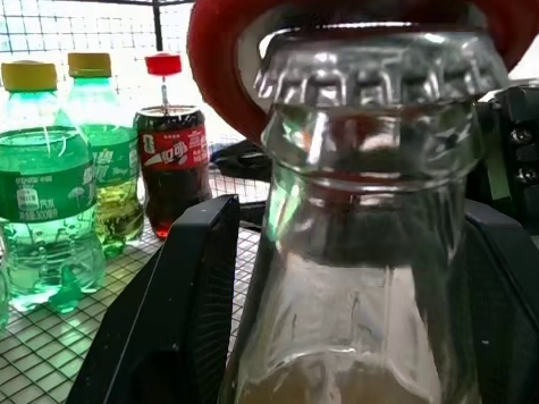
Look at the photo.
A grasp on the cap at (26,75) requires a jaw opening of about 1.9 cm.
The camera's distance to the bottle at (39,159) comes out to 26.6 cm.
